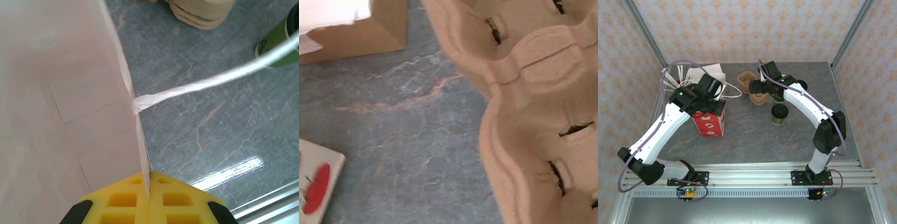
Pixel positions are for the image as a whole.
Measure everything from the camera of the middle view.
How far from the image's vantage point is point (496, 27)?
0.256m

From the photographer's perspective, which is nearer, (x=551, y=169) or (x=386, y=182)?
(x=551, y=169)

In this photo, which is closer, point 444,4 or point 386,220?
point 444,4

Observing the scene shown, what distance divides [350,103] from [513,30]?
179mm

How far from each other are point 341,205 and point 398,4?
0.183 m

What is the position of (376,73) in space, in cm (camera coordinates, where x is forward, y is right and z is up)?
(36.4, -6.5, 3.5)

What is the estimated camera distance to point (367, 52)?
1.200 ft

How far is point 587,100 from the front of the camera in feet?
0.660

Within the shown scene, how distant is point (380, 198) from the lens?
0.329 meters

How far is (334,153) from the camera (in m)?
0.331

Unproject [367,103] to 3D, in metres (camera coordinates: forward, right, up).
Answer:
(0.358, -0.072, 0.007)

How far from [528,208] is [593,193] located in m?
0.049

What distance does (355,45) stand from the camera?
35.0 cm

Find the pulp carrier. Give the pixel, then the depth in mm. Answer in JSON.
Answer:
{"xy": [572, 102], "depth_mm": 201}

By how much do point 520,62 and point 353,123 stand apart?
0.667 feet

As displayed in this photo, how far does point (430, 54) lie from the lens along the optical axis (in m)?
0.349

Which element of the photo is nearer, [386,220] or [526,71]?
[526,71]

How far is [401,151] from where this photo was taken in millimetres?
333
